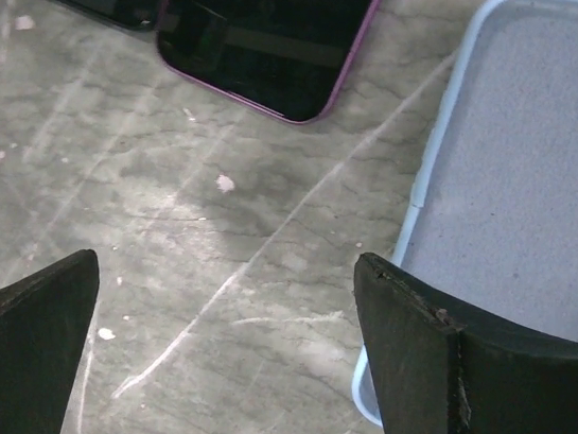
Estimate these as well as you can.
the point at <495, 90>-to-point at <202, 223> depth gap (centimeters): 3.4
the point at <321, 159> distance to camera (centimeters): 16.8
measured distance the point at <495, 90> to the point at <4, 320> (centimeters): 15.0
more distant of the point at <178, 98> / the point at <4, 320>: point at <178, 98>
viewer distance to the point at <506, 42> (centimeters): 14.7
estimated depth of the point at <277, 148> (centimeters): 17.1
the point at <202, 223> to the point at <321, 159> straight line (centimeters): 5.5
